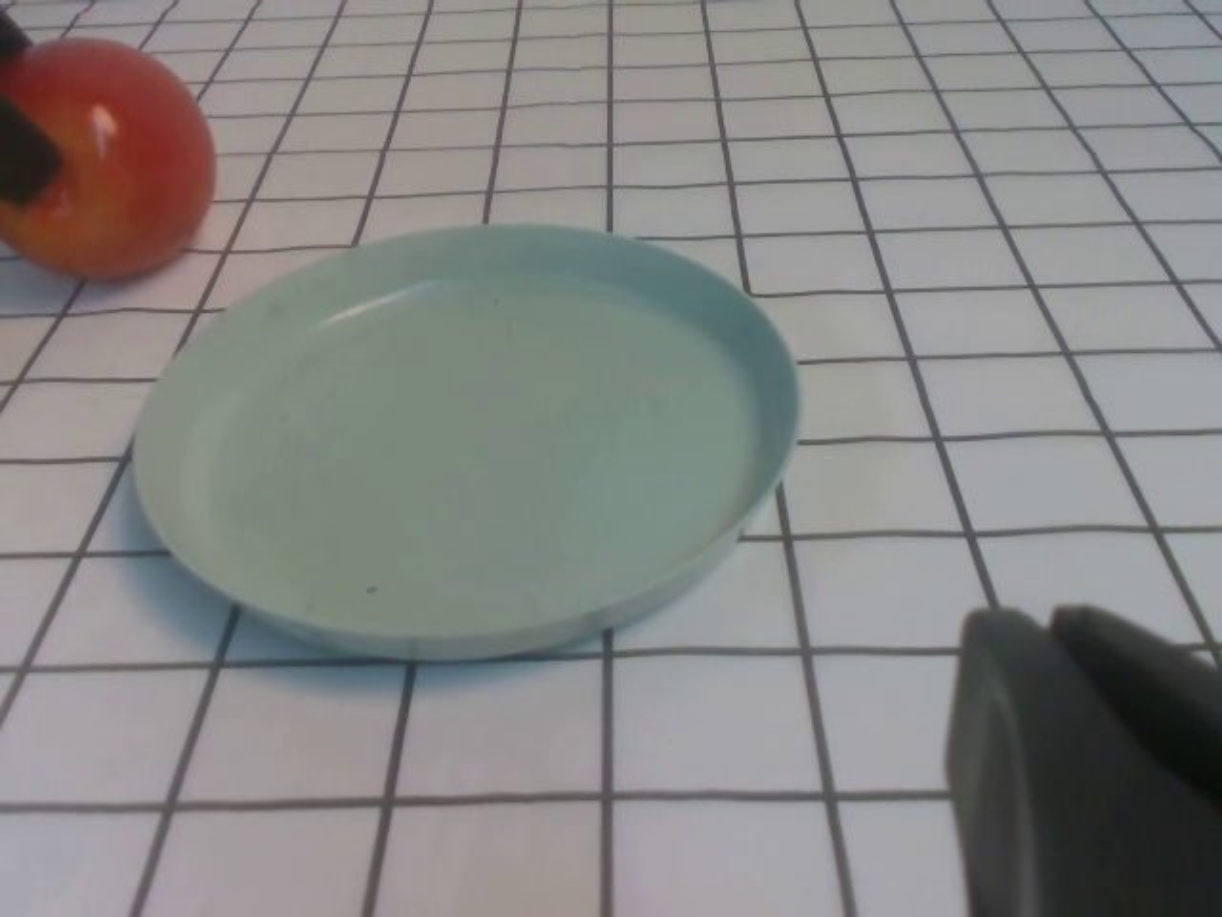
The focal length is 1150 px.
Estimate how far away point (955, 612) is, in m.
0.295
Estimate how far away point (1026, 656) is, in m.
0.103
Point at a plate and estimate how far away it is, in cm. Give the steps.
Location: (455, 444)
Endpoints: (134, 457), (796, 429)
Size in pixels = √((796 − 134)² + (457 − 429)²) = 663 px
True size ≈ 18.7 cm
Depth = focal length × true size ÷ size in pixels = 1150 × 18.7 ÷ 663 = 32.4 cm
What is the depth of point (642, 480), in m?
0.333
